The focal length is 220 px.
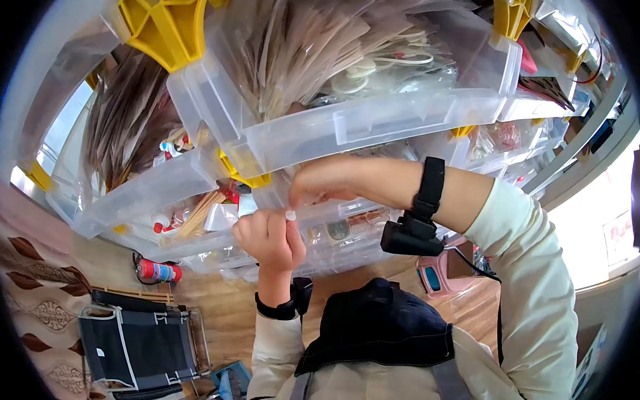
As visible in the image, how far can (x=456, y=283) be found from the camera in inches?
38.36

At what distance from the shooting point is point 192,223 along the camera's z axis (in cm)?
31.4

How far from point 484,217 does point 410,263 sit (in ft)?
3.946

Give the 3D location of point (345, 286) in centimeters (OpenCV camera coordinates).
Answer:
(16.9, 57.7, 135.7)

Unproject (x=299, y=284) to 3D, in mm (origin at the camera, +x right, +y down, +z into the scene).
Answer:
(-35, 144, 349)

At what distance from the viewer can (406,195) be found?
21.0cm

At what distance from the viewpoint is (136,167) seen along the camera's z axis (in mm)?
213

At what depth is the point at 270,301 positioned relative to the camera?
0.295 m

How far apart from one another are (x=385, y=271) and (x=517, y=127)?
1166mm

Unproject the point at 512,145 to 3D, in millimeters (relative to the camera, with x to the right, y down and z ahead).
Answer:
(406, -113, 309)

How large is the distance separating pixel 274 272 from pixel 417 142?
1.104ft

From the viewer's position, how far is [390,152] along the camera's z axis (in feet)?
1.277

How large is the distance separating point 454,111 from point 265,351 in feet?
1.390

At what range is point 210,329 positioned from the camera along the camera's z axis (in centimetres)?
116.9

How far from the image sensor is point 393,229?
0.215 meters

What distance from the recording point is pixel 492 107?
151 millimetres
